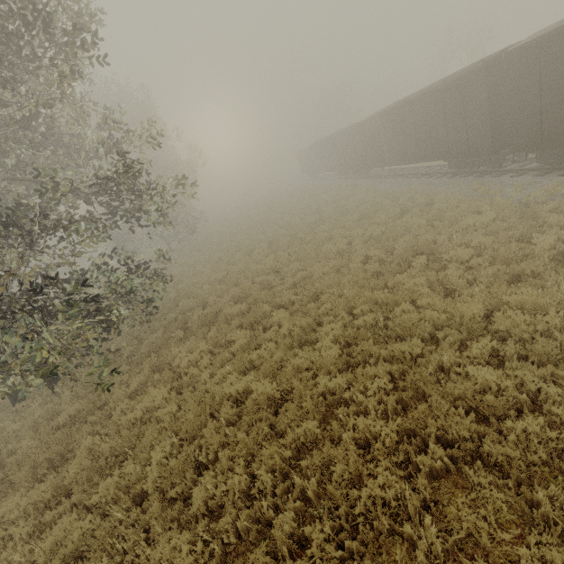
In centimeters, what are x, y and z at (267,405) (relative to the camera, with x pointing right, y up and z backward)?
(-33, -268, -625)

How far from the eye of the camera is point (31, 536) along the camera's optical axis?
5.87 metres

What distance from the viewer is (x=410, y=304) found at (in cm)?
752

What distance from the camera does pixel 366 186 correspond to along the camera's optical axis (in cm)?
2432

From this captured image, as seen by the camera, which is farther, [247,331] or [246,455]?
[247,331]

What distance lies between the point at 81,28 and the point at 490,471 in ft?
37.1

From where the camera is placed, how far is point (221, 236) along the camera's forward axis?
2834 cm

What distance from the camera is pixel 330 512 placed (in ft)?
14.3

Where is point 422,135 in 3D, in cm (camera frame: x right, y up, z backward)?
(815, 853, -1678)

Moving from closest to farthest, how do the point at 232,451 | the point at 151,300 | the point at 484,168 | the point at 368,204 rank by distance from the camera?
1. the point at 232,451
2. the point at 151,300
3. the point at 484,168
4. the point at 368,204

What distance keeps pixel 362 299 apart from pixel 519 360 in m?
3.71

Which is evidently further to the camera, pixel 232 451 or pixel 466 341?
pixel 466 341

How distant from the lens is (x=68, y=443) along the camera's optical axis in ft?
25.4

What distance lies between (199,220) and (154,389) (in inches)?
1263

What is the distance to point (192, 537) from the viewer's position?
4.48 meters

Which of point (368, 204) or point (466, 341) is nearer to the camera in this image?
point (466, 341)

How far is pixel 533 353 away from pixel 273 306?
7566mm

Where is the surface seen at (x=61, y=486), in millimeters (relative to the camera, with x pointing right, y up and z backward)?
(-4839, -4499, -6339)

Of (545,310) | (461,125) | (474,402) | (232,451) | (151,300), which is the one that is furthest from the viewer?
(461,125)

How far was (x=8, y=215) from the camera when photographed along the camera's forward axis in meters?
6.00

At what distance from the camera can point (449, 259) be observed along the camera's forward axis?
886 cm

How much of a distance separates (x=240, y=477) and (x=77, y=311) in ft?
16.4

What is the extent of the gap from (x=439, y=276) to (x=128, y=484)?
8913 millimetres
